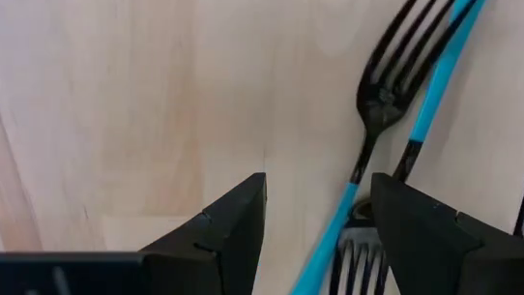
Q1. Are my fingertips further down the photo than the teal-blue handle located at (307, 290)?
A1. no

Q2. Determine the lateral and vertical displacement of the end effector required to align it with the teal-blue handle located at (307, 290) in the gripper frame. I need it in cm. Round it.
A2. left: 0 cm, down: 7 cm

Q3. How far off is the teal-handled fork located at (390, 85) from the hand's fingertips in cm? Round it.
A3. 5 cm

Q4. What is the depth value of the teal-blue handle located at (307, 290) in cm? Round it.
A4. 15 cm

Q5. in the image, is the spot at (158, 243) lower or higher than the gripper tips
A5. lower

